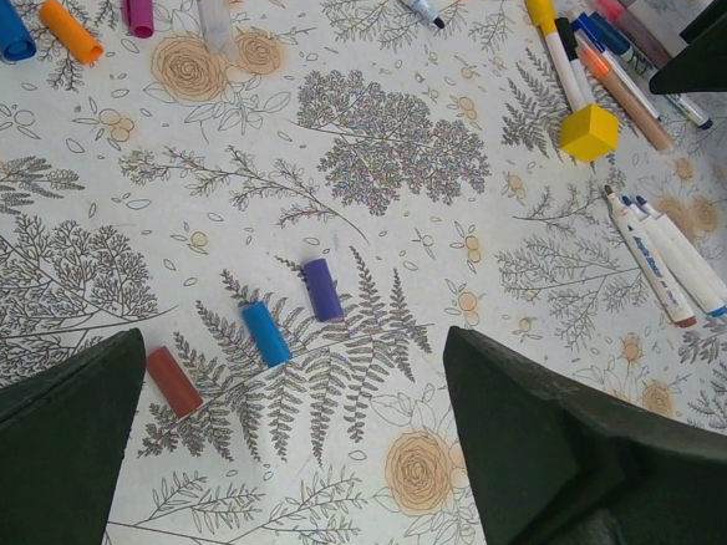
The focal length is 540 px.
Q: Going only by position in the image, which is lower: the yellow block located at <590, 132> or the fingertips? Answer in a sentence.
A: In the image, the fingertips appear lower than the yellow block located at <590, 132>.
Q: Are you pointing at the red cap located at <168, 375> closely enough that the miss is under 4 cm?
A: No.
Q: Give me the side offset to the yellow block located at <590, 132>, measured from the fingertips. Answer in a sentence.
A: I'd say 19.2 cm right.
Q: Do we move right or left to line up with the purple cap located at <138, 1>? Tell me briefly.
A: Left.
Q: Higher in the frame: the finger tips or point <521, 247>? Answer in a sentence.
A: Point <521, 247> is higher in the frame.
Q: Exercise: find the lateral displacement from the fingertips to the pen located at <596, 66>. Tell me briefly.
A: About 22.4 cm right, I think.
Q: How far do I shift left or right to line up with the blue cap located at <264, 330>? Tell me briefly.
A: 1.5 cm left, approximately.
